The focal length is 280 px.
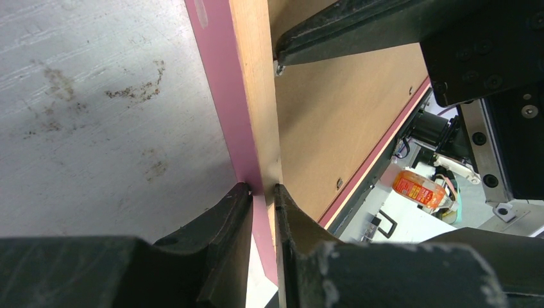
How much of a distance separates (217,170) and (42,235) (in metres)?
0.069

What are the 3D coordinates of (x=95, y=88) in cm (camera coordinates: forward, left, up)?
(7.4, 4.7, 1.9)

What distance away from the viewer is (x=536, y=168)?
11.6 centimetres

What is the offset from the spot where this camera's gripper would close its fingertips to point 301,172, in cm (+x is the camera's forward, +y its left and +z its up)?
(5.4, -2.8, 0.6)

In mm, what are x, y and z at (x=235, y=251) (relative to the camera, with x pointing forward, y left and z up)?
(90, 11, -31)

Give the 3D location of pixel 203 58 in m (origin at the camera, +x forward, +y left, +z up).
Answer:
(0.095, 0.023, 0.034)

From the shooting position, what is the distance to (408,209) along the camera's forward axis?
229.5cm

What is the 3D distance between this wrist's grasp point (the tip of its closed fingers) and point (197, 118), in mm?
57

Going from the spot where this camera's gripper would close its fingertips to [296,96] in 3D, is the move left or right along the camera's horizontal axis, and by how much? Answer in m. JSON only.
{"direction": "right", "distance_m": 0.019}

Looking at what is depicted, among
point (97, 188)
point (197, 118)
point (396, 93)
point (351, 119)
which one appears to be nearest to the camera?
point (97, 188)

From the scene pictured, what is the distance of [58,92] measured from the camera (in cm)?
6.8

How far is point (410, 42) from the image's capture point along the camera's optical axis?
0.124m

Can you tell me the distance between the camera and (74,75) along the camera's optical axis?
0.069 metres

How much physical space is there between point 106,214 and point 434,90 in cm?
14.9

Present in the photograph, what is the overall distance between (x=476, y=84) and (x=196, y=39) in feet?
0.372

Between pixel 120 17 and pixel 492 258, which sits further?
pixel 492 258

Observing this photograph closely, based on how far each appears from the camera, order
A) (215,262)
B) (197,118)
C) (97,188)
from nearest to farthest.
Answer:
(215,262)
(97,188)
(197,118)

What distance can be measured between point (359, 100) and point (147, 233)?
191mm

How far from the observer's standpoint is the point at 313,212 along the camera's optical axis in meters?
0.269

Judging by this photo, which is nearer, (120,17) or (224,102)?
(120,17)

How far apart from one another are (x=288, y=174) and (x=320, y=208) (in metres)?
0.111

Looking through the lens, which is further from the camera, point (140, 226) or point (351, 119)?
point (351, 119)

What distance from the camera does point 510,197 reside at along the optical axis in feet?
0.408

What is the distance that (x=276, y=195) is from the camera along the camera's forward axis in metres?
0.121

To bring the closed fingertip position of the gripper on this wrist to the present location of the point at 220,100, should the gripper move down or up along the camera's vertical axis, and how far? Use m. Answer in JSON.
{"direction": "up", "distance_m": 0.039}

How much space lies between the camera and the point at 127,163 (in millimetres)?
93

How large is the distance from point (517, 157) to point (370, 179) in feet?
1.326
